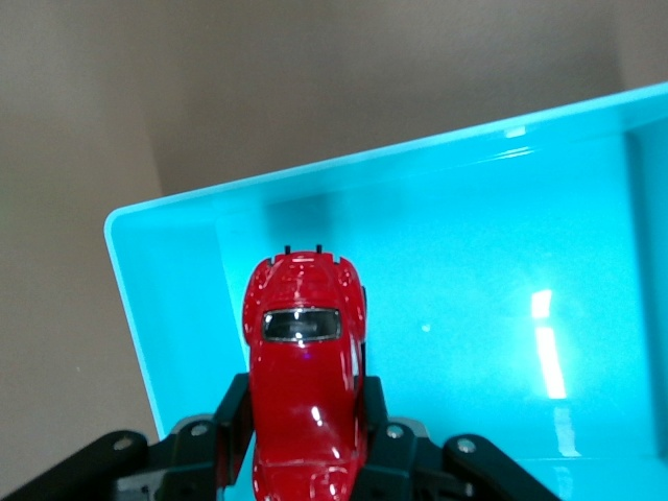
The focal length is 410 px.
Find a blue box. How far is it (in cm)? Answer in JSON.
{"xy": [504, 242], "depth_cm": 26.1}
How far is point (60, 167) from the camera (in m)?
0.336
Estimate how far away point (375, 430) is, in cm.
11.8
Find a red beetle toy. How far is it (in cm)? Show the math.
Pixel: (305, 303)
Opposite edges: (250, 373), (365, 372)
Size in pixels = √((365 - 250)² + (373 - 372)²) = 115 px
Actual size ≈ 4.0 cm
Distance = focal length · actual size / size in pixels = 410 · 4.0 / 115 = 14.3 cm
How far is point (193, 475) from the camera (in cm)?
9.2
